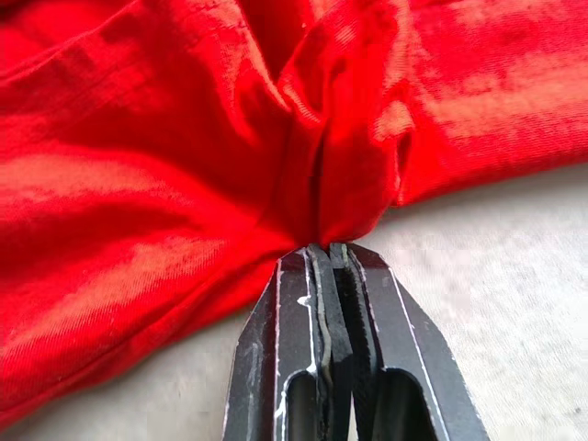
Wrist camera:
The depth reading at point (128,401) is 0.107 m.
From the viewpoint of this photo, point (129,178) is 0.099 m away.
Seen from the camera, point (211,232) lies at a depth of 0.101 m.
